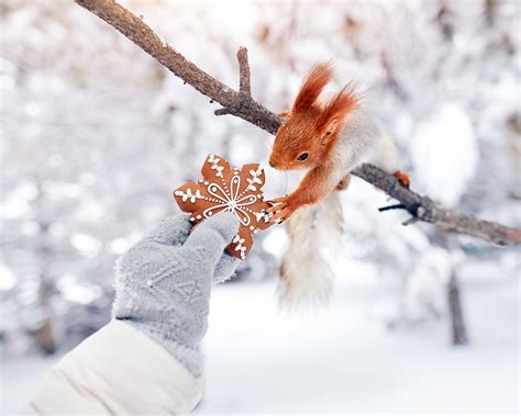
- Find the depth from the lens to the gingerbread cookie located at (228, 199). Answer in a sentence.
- The distance between the lens and the gingerbread cookie located at (228, 199) is 81.1 cm.
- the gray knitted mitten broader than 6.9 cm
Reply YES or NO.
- YES
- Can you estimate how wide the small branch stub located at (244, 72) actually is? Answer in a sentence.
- Measured across, the small branch stub located at (244, 72) comes to 1.0 cm.
